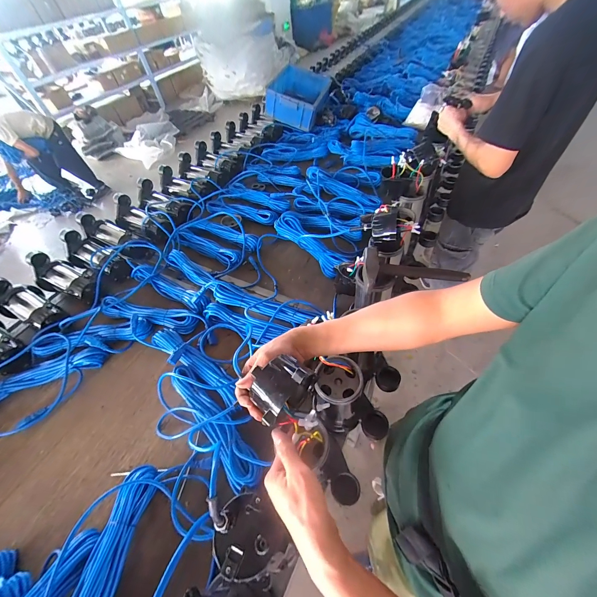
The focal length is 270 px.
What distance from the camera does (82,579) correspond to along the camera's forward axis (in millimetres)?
458

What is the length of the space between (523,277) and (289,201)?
1.028m

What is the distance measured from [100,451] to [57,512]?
12.5 cm

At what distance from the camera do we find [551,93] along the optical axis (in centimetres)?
68.6

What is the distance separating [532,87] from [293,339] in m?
0.895

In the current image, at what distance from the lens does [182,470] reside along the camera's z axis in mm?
601

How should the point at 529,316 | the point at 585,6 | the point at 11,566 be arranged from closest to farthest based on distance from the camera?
1. the point at 529,316
2. the point at 11,566
3. the point at 585,6

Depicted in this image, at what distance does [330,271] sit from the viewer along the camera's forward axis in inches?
36.26

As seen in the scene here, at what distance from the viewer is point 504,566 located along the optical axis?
252 mm

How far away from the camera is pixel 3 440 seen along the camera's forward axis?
710 mm

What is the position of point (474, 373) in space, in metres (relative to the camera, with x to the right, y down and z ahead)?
(0.912, 0.390, 1.420)

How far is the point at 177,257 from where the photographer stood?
100.3 cm

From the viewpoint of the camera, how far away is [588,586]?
198 mm

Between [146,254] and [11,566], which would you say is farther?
[146,254]

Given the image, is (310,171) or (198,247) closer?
(198,247)

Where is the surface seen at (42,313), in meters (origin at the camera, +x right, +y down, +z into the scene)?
(-0.821, 0.047, 0.876)

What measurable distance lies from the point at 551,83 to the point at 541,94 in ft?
0.082

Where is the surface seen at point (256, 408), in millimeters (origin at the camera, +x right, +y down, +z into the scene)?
(-61, 160, 396)

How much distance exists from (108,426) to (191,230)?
742 millimetres

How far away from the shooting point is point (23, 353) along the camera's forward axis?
811 millimetres

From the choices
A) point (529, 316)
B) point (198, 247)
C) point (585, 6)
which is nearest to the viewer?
point (529, 316)

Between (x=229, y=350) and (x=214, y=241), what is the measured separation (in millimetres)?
484

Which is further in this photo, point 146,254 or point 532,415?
point 146,254
